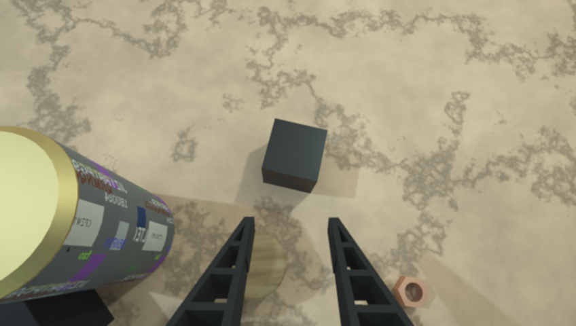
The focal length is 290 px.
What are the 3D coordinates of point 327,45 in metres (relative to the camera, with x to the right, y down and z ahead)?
(0.037, -0.112, 0.279)

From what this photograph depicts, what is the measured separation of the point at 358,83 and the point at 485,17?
0.524ft

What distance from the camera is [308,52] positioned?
0.904 feet

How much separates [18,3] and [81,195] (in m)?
0.292

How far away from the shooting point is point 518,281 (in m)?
0.221

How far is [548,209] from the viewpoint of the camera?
0.785 ft

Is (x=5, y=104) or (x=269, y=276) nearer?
(x=269, y=276)

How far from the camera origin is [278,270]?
7.19 inches

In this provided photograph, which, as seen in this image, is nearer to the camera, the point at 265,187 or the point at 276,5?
the point at 265,187

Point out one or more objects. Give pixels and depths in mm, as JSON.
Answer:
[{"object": "block", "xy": [293, 155], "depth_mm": 202}, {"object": "cylinder", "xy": [265, 267], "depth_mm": 183}, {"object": "can", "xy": [72, 221], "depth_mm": 106}, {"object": "nut", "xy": [420, 291], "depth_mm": 209}]

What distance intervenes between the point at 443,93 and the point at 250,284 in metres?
0.234

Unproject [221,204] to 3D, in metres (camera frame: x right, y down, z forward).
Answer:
(-0.052, 0.032, 0.227)

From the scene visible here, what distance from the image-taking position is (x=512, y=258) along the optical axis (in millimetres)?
226

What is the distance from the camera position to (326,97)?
26.2 cm

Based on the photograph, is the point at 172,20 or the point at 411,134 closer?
the point at 411,134

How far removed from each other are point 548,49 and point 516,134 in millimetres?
108

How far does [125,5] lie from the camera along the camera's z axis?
0.282m

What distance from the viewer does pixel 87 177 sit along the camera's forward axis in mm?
118
